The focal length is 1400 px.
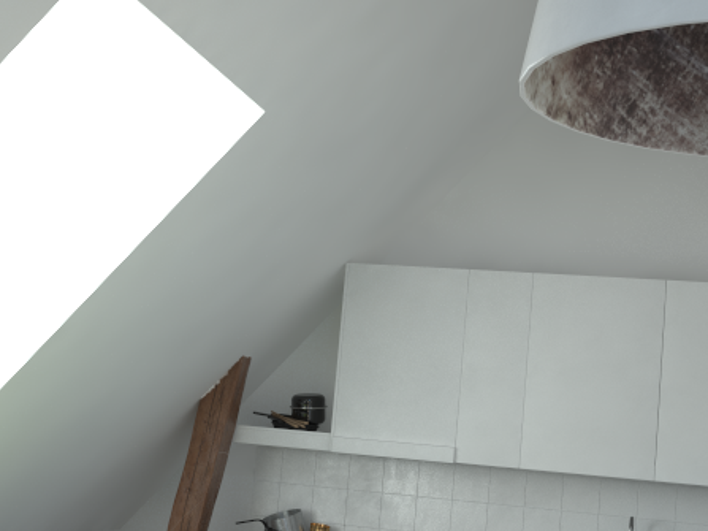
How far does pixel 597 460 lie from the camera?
635cm

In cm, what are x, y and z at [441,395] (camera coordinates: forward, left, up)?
(656, -40, -61)

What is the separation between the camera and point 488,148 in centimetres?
711

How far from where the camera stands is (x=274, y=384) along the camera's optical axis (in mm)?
7243

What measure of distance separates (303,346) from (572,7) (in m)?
5.60

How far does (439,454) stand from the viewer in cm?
650

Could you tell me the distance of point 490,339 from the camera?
655 cm

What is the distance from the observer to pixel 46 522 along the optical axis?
636cm

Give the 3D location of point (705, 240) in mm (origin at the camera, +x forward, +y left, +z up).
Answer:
(6847, -1697, 122)

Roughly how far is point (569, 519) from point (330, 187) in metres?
2.14

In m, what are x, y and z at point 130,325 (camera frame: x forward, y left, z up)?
(5.36, 0.86, -0.23)

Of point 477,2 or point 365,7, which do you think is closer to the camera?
point 365,7

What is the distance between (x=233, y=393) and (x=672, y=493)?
2.13m

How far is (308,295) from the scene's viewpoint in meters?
6.72

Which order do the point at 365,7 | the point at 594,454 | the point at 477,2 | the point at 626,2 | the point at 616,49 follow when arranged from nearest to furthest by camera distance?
the point at 626,2, the point at 616,49, the point at 365,7, the point at 477,2, the point at 594,454

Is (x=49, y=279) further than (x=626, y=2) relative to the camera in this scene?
Yes

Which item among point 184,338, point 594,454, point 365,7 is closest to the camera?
point 365,7

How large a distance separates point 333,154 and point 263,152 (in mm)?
575

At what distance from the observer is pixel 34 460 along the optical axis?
5.66m

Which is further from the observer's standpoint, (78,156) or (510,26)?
(510,26)

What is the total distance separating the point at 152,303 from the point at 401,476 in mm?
2142

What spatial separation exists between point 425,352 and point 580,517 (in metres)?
1.11

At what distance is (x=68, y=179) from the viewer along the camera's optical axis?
4.96 metres
